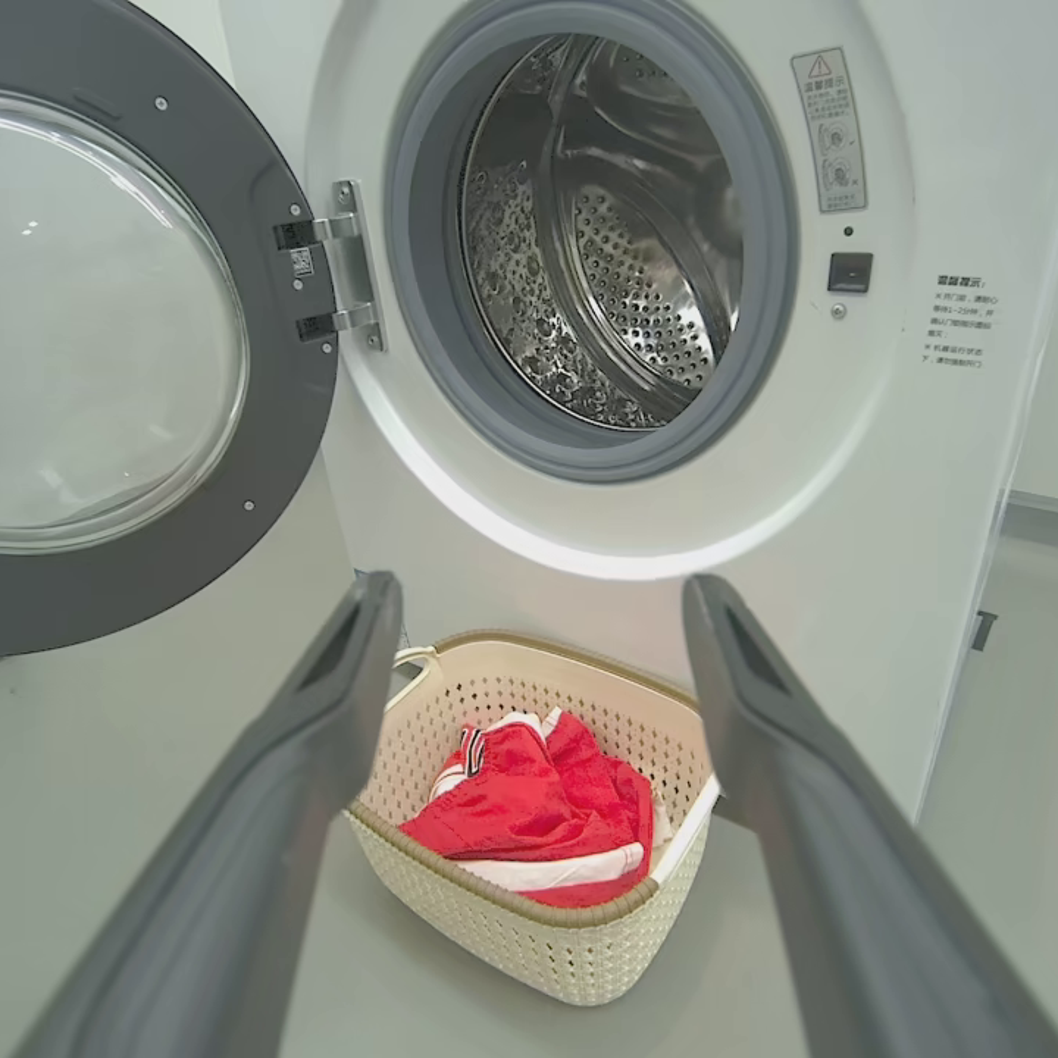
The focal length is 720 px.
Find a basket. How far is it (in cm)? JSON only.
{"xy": [576, 952], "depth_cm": 46.8}
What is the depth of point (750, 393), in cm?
47.7
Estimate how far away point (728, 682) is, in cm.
9.2
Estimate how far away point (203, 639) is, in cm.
100.6
